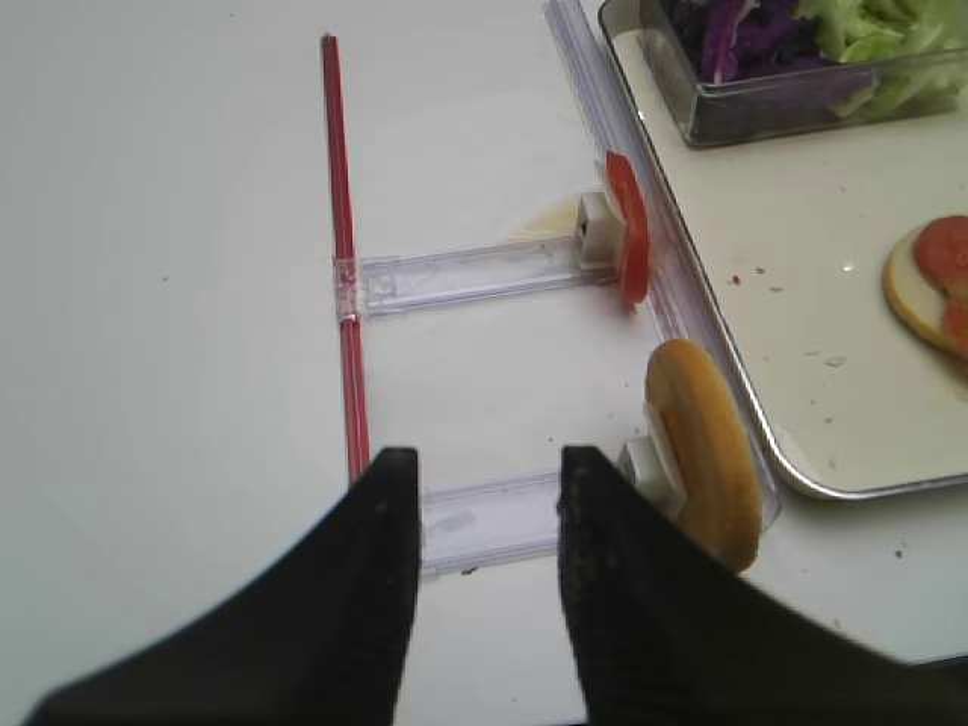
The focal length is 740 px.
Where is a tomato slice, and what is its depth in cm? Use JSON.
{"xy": [632, 257], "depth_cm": 35.7}
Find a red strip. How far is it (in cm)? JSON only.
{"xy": [354, 394], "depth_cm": 37.3}
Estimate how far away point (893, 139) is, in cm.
45.6
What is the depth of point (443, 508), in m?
0.339
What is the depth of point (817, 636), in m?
0.067
